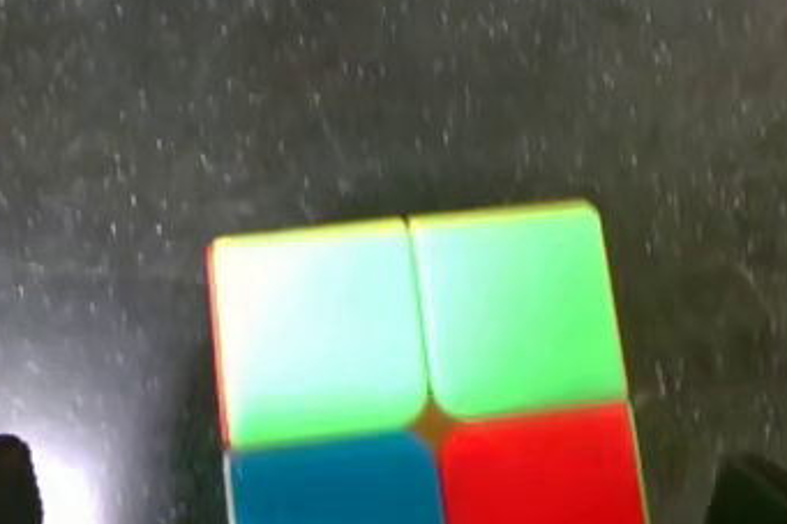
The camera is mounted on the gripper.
How far away from the fingertips is the small cube near (425, 416)? Tell me briefly.
Answer: About 0.6 inches straight-line.
